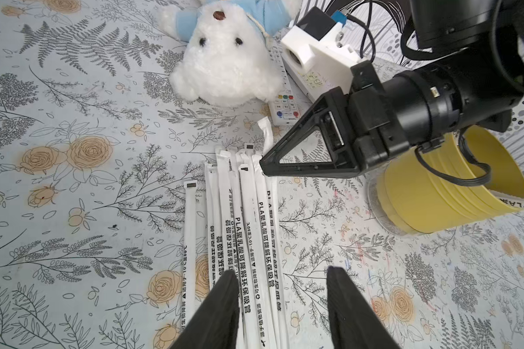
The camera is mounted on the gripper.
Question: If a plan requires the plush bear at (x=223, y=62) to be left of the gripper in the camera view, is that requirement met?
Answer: yes

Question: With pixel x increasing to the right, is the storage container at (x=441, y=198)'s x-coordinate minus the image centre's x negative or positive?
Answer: positive

